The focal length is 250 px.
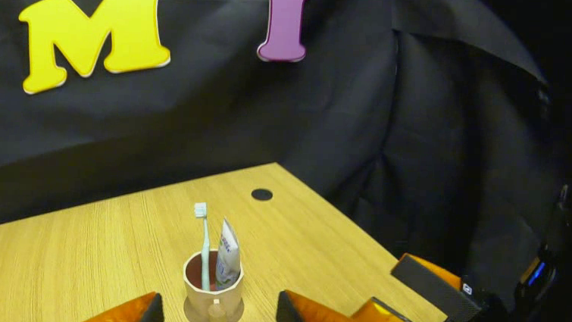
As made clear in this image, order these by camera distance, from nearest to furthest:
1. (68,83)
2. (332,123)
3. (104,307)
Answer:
(104,307) → (68,83) → (332,123)

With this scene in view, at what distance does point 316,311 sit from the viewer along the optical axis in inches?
4.40

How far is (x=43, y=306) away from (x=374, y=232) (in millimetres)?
1169

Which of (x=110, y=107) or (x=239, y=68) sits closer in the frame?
(x=110, y=107)

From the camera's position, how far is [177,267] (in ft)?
1.16

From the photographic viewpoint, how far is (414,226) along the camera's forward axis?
34.27 inches

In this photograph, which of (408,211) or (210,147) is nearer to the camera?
(210,147)

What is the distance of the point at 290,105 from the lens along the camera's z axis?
0.74 m

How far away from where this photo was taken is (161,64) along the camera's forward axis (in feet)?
1.57

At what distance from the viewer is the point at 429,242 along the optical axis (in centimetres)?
81.3

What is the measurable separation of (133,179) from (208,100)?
304mm

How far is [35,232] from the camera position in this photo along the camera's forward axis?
1.031 feet

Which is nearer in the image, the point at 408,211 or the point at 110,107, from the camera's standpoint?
the point at 110,107

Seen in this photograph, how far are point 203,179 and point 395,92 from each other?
0.81m

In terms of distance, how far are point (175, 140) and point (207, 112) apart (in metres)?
0.12

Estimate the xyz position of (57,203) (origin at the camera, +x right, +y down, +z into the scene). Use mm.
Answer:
(-575, 97, 404)

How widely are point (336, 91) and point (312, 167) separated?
0.31 m

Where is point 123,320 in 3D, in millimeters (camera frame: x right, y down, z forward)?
(-78, 91, 76)

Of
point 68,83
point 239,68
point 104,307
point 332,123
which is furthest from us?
point 332,123

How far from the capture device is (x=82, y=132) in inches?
16.15

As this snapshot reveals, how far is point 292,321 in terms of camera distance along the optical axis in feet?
0.35

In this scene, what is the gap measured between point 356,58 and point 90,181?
0.94m

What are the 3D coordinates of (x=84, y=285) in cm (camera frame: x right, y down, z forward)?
(-33.9, 23.6, 25.4)
